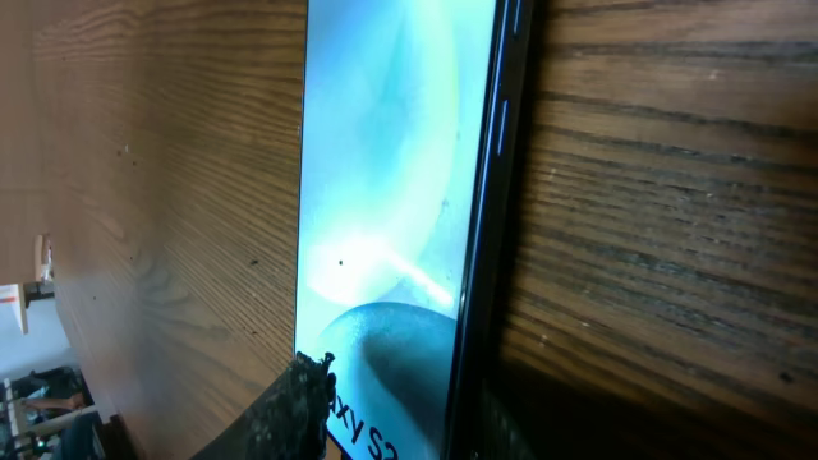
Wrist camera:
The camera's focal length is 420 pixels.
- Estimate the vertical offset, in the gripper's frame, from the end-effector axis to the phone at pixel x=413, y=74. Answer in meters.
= up 0.06
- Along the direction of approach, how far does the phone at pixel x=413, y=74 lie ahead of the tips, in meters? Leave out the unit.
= 0.02
